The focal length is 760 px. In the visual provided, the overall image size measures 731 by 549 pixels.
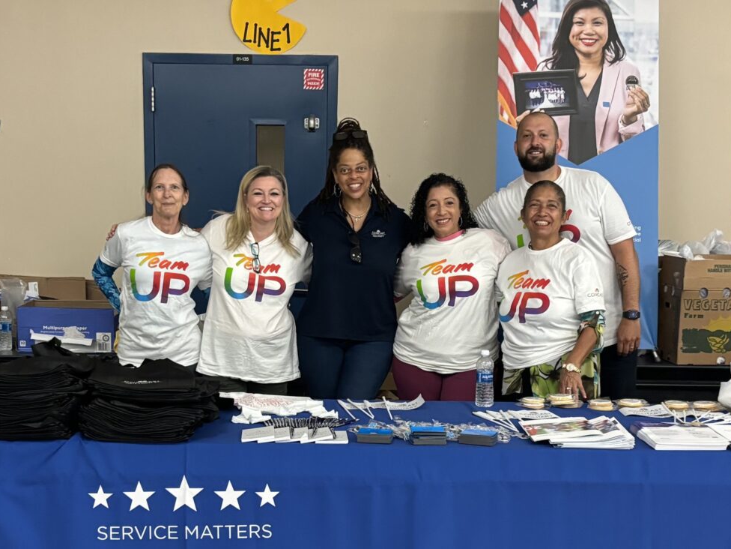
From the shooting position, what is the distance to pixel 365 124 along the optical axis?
427 cm

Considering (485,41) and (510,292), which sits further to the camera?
(485,41)

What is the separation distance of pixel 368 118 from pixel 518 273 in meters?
1.86

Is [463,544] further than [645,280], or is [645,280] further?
[645,280]

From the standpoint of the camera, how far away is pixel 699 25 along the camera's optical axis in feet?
13.8

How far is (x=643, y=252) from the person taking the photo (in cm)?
377

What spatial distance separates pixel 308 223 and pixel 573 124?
5.18 feet

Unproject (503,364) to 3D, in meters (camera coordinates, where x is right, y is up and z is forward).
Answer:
(0.51, -0.33, 2.78)

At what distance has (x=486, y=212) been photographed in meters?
3.27

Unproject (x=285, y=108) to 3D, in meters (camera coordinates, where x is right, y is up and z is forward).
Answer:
(-0.44, 0.92, 4.21)

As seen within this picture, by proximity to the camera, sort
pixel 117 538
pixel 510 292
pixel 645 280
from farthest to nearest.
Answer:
pixel 645 280
pixel 510 292
pixel 117 538

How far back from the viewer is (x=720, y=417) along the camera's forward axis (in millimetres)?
2313

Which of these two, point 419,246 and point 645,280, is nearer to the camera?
point 419,246

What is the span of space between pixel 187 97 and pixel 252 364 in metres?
1.97

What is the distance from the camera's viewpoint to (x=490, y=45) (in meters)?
4.25

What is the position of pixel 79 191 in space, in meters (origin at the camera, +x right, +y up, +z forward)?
(-1.61, 0.47, 4.29)

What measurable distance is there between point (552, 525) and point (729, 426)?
2.21ft

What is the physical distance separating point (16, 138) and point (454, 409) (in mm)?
3115

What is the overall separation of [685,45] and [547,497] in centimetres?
321

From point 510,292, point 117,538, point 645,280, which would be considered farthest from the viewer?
point 645,280

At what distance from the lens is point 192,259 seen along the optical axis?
2.82m

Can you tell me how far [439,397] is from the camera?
282cm

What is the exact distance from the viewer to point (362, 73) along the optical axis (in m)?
4.24
